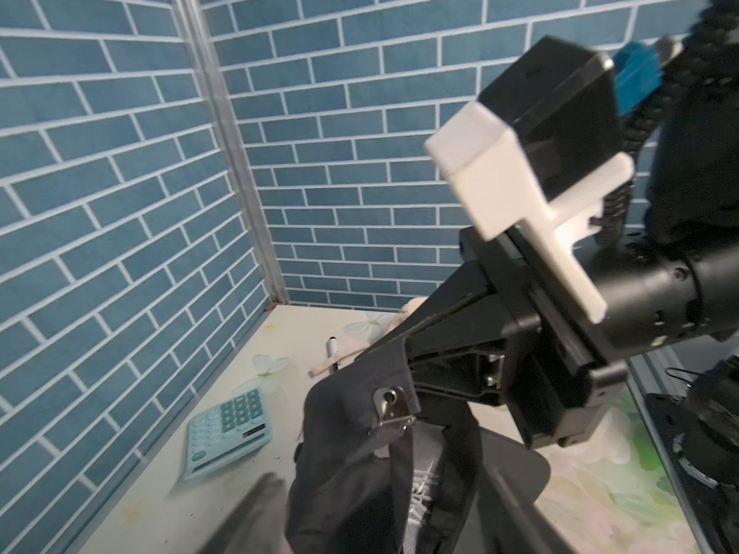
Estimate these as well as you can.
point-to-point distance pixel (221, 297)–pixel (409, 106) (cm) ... 50.6
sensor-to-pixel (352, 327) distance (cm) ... 68.8
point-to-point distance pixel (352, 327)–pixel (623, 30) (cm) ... 62.1
